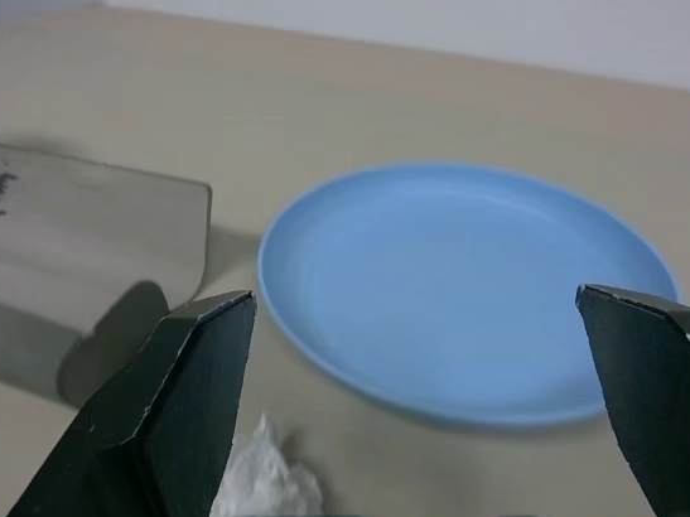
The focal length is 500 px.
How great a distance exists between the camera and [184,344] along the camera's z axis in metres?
0.073

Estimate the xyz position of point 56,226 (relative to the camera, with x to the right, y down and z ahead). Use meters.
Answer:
(-0.154, -0.017, 0.268)

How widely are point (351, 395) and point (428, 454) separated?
0.037 m

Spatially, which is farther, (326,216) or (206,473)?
(326,216)

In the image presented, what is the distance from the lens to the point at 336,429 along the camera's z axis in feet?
0.591

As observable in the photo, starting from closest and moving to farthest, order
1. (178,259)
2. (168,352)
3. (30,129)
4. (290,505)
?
(168,352), (290,505), (178,259), (30,129)

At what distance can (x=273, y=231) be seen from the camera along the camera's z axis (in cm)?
24.6

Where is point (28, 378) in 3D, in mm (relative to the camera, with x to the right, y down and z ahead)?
(-119, 46, 190)

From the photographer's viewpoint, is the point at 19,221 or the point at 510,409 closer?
the point at 510,409

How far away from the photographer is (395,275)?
25.1cm

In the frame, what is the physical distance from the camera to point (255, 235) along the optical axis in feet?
0.920

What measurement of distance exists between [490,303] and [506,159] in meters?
0.171

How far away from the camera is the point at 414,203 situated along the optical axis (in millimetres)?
292

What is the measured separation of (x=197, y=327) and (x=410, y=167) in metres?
0.239

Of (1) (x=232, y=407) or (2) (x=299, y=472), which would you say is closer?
(1) (x=232, y=407)

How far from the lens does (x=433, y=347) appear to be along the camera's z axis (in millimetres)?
212

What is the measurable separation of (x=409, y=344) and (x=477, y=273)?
0.206 ft

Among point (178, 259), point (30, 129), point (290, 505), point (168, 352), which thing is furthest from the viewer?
point (30, 129)

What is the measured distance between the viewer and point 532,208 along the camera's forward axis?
287 millimetres

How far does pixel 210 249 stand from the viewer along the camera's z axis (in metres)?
0.268

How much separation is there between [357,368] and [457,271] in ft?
0.267

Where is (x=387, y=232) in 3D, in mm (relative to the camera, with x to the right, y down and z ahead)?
(24, -14, 276)

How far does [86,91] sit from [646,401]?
53.1 centimetres
